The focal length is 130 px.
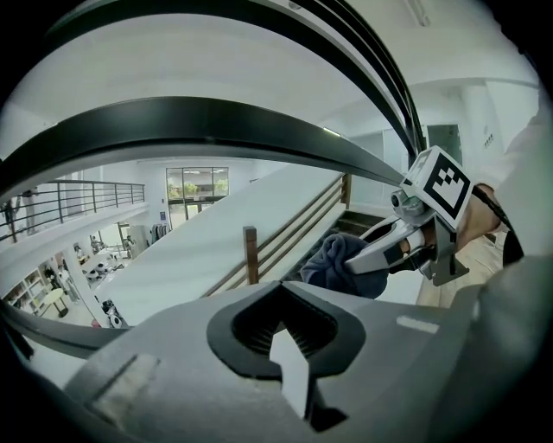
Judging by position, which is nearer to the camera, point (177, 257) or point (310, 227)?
point (177, 257)

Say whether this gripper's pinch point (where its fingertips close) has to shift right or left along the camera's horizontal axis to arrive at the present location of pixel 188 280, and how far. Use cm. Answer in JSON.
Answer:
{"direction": "left", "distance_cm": 109.5}

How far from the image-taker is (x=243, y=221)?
5.120 feet

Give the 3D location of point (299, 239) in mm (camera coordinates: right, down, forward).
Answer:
(320, 322, 1943)

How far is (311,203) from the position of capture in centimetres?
199.3

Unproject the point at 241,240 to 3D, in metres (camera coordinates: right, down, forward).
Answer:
(-0.455, 0.277, 1.584)

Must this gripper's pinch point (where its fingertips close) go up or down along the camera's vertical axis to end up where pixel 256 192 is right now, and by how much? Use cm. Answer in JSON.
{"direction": "up", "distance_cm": 36.6}

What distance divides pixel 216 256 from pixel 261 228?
2.152ft

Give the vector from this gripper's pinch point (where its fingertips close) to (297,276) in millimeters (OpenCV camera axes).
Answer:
(285, 825, 1746)

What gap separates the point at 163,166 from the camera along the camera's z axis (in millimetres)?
4917

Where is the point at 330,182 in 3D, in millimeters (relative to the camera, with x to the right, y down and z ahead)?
(912, -608, 2156)

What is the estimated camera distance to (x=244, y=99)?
10.420ft

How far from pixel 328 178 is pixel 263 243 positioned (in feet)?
5.008

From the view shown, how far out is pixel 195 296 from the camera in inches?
54.48

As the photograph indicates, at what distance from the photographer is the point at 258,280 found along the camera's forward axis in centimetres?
172.1

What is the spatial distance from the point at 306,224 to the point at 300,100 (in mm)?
3404

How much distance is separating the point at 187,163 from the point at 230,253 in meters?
6.433

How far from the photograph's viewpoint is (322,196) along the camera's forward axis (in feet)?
6.861

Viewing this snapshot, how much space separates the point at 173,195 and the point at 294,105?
6.583 meters

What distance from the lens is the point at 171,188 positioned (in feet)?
17.834

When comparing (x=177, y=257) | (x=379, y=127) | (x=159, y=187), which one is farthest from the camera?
(x=159, y=187)

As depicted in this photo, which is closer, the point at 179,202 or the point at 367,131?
the point at 367,131

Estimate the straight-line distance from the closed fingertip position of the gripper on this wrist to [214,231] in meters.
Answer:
1.505

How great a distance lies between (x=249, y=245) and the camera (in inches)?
60.88

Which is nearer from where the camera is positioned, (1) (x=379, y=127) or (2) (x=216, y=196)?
(1) (x=379, y=127)

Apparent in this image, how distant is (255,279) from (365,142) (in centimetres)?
476.3

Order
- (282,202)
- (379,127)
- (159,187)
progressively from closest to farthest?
(282,202) → (379,127) → (159,187)
